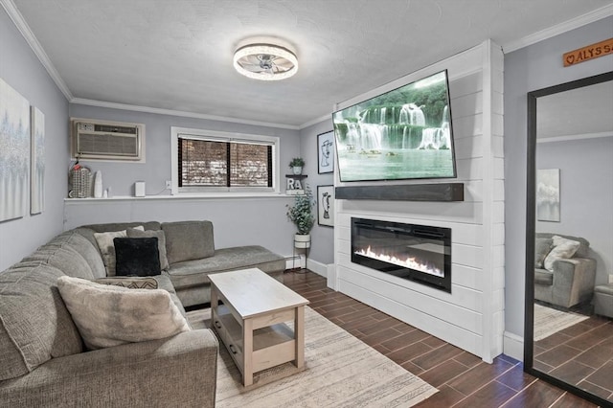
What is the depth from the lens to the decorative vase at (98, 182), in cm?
368.2
